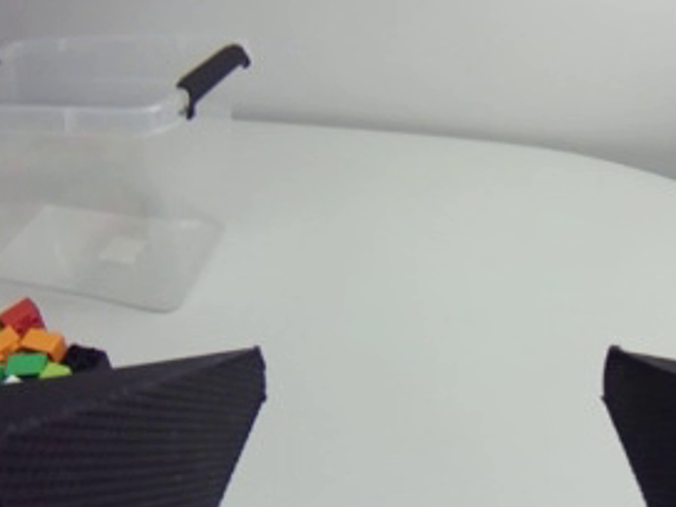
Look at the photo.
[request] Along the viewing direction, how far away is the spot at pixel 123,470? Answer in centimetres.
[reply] About 6.4 cm
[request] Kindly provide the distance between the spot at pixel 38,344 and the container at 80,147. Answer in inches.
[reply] About 5.5 in
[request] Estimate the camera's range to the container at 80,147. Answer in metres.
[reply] About 0.353 m
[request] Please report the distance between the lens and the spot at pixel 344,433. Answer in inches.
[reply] About 13.8 in
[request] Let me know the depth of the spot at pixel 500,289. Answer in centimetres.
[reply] About 46.7 cm
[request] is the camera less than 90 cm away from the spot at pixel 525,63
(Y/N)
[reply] Y
